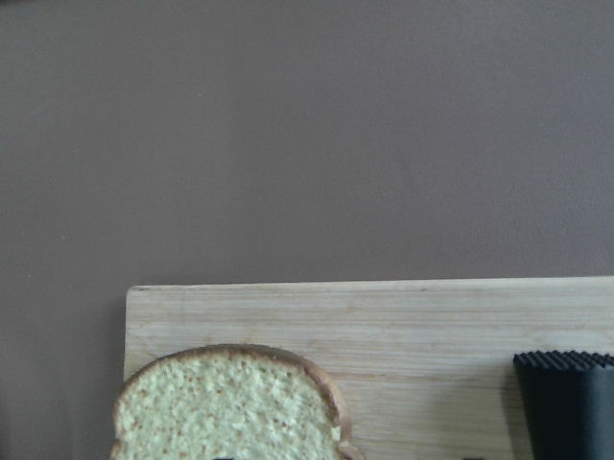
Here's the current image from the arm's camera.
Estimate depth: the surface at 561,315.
~17.4 centimeters.

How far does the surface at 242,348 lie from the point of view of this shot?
~19.0 centimeters.

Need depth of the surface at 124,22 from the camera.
~27.0 centimeters.

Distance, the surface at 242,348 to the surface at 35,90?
~22.1 centimeters.

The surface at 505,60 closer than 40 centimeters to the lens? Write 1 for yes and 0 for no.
1

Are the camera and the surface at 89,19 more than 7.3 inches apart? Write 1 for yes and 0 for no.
1

